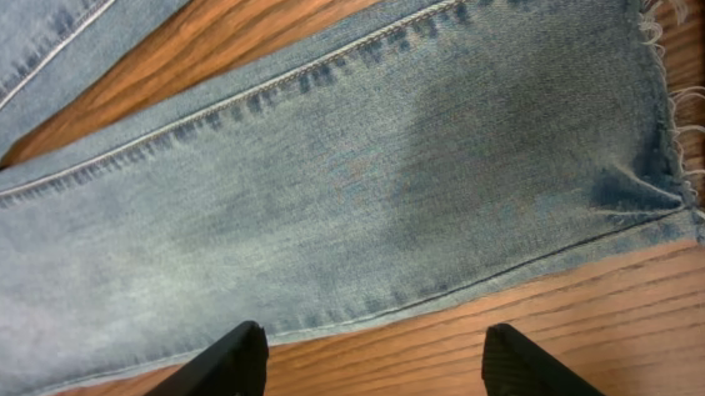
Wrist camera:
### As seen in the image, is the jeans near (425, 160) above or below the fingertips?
The jeans near (425, 160) appears above the fingertips in the image.

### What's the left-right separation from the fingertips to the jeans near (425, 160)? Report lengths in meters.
Approximately 0.023 m right.

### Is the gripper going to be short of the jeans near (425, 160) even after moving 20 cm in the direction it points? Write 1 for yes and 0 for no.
0

